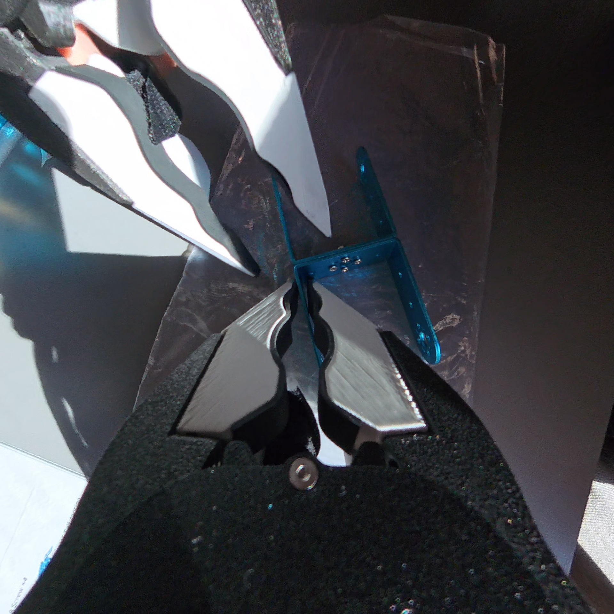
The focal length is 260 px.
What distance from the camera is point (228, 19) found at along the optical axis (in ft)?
0.239

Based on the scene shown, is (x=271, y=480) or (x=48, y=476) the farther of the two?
(x=48, y=476)

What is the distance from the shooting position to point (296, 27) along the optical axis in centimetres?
20.5

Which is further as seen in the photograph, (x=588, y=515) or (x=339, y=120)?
(x=588, y=515)

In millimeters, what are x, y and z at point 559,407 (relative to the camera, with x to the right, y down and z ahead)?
(129, 51, 131)

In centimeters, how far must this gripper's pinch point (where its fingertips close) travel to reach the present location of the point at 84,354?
14.8

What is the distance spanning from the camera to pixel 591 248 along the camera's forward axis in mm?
145

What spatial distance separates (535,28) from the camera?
0.180 metres

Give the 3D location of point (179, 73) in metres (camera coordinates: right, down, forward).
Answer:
(-0.104, -0.190, 0.209)

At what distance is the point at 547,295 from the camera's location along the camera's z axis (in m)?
0.143

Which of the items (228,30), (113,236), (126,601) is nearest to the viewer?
(126,601)

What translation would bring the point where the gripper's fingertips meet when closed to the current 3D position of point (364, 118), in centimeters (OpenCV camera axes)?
(4.0, -11.8, 2.7)

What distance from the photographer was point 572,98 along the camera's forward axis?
0.543 feet

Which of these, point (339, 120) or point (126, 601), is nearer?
point (126, 601)

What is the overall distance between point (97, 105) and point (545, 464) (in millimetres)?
240

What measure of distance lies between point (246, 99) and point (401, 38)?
19.2cm

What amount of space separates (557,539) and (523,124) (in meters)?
0.231

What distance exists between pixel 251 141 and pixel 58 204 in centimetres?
19.3

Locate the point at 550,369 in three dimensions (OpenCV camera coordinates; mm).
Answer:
(128, 33, 135)

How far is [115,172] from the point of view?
0.100 m

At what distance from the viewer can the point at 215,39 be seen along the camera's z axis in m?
0.075

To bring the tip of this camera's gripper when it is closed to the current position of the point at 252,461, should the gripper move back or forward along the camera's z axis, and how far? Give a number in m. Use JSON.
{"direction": "back", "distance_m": 0.094}

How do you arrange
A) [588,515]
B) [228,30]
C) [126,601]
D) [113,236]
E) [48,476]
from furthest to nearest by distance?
[588,515]
[113,236]
[48,476]
[228,30]
[126,601]

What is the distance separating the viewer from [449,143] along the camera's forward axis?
0.169 metres

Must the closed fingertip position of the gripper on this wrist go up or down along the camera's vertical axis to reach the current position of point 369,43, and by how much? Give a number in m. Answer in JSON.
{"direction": "up", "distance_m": 0.184}

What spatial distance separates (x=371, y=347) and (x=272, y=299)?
0.048 metres

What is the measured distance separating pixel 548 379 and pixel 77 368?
0.271 m
